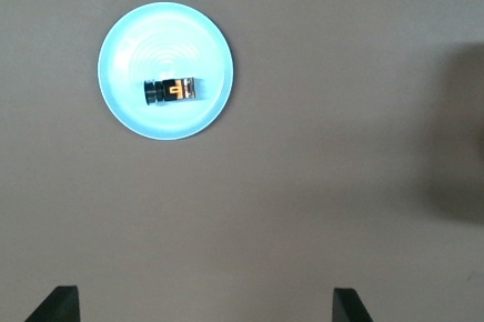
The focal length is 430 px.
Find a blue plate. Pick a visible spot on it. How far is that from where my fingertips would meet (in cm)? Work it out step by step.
Where the fingertips would meet: pixel (206, 311), depth ≈ 16.4 cm
Blue plate: pixel (159, 41), depth ≈ 58.9 cm
Forward = object depth − fingertip depth = 58.9 − 16.4 = 42.5 cm
Right of the fingertips ≈ -9.1 cm
Down from the fingertips ≈ -21.0 cm
Total distance = √(forward² + right² + down²) = √(42.5² + (-9.1)² + (-21.0)²) = 48.3 cm
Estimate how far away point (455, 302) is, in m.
0.644
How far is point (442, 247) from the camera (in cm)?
63.1
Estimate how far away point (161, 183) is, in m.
0.627
